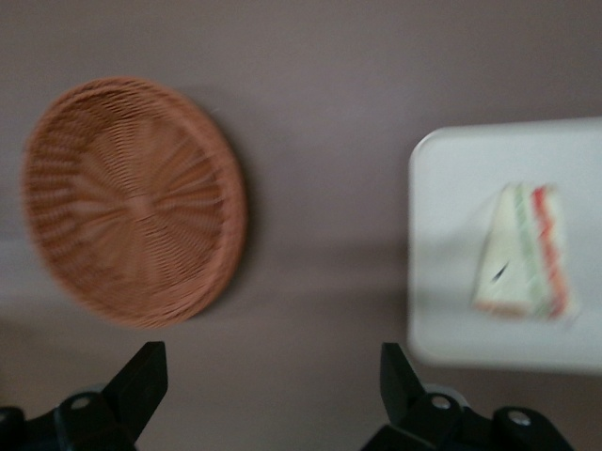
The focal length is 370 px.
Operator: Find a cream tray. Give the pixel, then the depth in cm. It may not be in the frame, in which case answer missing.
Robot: (451,188), 39.9 cm
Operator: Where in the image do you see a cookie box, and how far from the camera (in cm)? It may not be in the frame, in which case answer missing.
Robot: missing
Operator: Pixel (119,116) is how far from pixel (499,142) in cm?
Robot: 44.2
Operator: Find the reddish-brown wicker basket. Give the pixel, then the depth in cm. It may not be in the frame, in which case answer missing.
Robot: (132,202), 47.0 cm
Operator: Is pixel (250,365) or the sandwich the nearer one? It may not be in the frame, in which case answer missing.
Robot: sandwich
